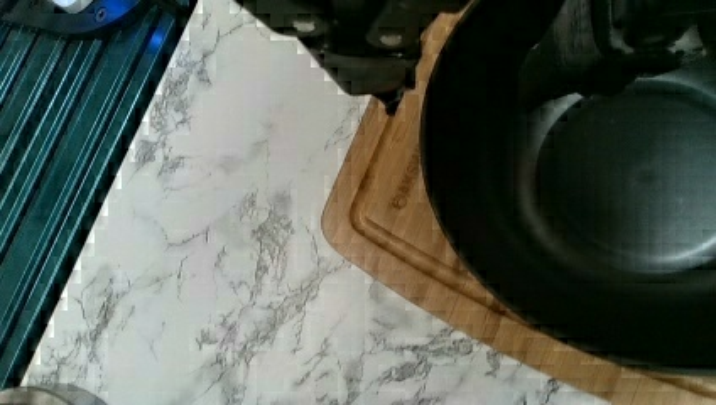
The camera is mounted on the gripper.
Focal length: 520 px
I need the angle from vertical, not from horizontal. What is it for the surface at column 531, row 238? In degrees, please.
50

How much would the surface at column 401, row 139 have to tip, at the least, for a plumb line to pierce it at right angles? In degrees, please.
3

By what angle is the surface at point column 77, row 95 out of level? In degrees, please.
1

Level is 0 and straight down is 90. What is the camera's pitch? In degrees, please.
63

